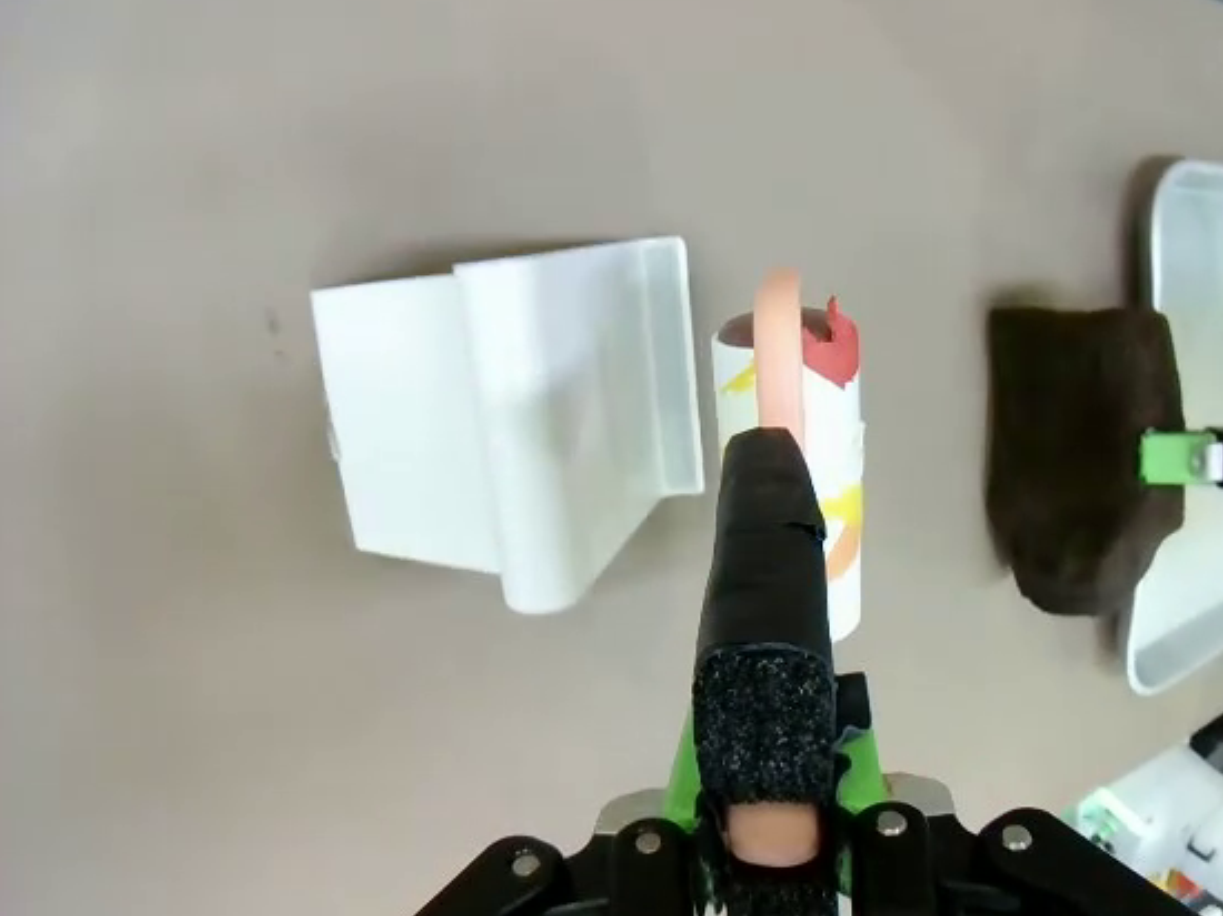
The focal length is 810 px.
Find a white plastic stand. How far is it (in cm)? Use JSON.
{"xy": [514, 419], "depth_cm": 23.0}
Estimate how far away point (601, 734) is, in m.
0.372
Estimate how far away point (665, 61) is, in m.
0.301
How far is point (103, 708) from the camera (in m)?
0.276
